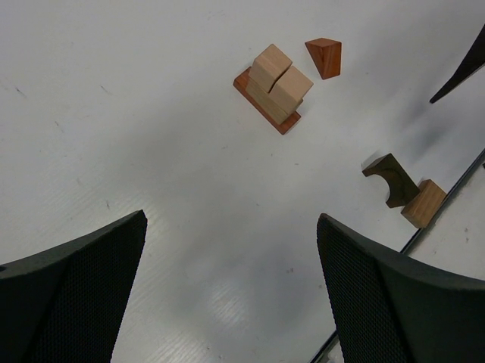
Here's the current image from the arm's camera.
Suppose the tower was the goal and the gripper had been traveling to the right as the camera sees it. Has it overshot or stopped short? stopped short
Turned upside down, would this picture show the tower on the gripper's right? no
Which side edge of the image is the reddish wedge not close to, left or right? left
